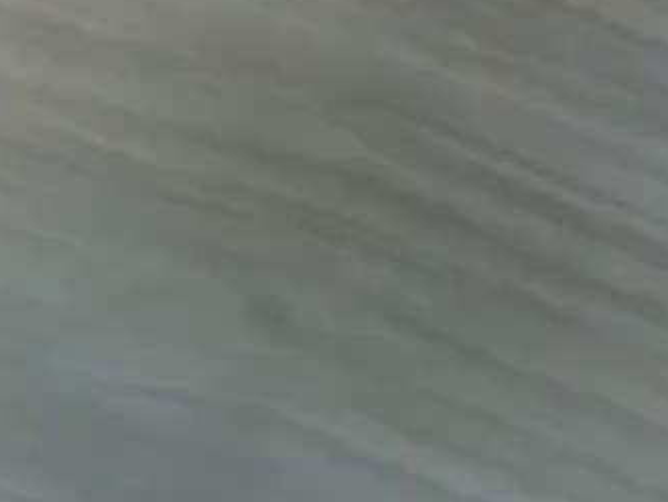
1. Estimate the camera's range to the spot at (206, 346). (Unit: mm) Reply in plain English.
Around 213 millimetres.
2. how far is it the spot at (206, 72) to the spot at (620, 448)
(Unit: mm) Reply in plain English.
About 96 millimetres, straight-line.
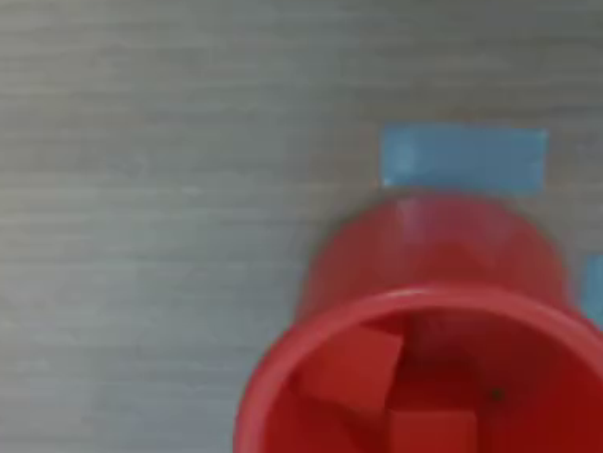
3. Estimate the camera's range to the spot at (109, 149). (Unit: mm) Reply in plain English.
Around 271 millimetres.
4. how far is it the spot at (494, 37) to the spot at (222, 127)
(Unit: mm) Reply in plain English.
About 76 millimetres, straight-line.
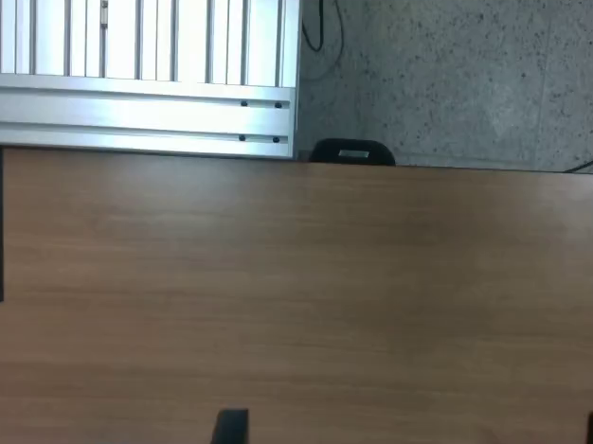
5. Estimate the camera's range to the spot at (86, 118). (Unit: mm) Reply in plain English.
Around 499 millimetres.
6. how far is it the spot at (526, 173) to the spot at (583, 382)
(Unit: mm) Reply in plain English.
About 217 millimetres, straight-line.
